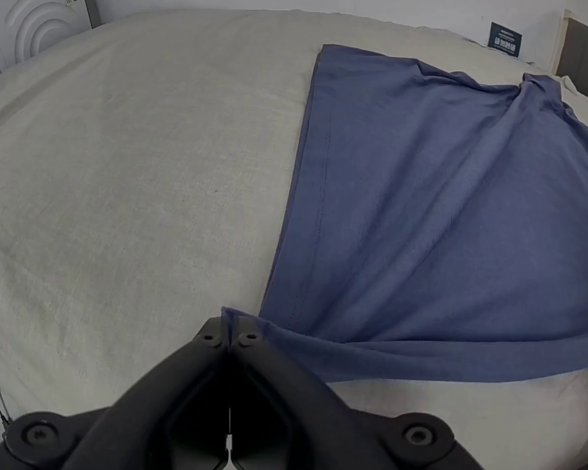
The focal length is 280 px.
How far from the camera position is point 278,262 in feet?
0.510

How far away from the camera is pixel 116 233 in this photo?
15.4 cm

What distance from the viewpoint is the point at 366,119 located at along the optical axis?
25.3 cm

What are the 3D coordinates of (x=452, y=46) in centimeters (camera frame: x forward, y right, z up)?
(59.3, 48.3, 49.2)

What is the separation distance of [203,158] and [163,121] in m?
0.080

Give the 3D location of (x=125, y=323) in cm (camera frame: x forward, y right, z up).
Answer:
(12.3, -8.5, -4.9)

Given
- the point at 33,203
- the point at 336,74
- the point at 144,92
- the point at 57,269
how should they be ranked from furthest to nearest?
the point at 336,74 → the point at 144,92 → the point at 33,203 → the point at 57,269

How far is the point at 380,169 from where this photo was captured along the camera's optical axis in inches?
8.25

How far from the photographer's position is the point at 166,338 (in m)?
0.123

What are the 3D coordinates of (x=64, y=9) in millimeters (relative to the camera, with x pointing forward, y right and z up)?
(598, -904, 938)

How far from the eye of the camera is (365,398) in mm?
122

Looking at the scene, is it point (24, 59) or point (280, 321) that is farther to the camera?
point (24, 59)

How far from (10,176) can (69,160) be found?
7.8 centimetres

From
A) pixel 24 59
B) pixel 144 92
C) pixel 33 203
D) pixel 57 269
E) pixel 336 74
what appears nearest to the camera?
pixel 57 269

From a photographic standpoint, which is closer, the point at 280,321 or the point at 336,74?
the point at 280,321

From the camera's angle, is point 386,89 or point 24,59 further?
point 24,59

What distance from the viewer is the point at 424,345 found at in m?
0.132

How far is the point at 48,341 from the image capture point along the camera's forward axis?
0.346ft

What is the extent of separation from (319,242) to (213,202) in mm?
74

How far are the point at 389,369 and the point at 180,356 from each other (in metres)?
0.098

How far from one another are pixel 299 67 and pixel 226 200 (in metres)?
0.262

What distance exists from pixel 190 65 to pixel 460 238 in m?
0.391

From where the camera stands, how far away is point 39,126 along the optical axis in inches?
8.80
